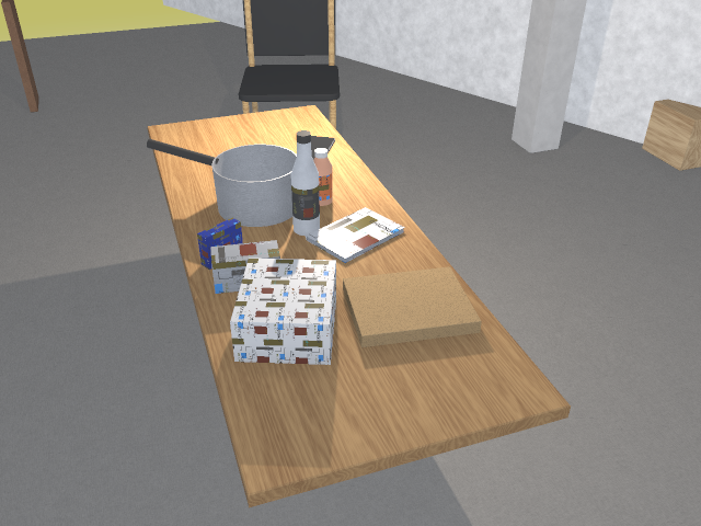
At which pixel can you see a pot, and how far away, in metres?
(246,167), 1.664 metres

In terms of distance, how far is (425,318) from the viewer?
1230mm

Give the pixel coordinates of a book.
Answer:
(355, 235)

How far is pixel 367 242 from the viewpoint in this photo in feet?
4.821

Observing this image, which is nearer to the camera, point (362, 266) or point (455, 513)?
point (362, 266)

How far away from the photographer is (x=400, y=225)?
153.1 centimetres

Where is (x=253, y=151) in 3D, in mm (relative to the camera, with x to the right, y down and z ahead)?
(-235, -270, 1649)

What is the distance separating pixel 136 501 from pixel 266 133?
3.505 ft

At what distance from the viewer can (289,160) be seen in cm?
162.7

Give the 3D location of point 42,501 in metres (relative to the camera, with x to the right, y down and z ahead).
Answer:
(-0.799, 0.617, 1.750)

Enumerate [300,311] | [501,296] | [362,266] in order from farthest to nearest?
[501,296], [362,266], [300,311]

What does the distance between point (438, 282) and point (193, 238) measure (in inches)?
21.91

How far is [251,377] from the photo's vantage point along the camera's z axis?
113.9 cm

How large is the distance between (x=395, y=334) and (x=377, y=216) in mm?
430

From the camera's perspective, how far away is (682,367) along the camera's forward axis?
2193 millimetres

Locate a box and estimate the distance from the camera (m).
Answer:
(409, 307), 1.257 m

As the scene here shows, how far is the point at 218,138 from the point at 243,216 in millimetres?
509

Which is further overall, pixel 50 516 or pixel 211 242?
pixel 50 516

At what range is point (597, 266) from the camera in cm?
266.4

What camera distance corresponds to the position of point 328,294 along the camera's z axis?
3.890 ft
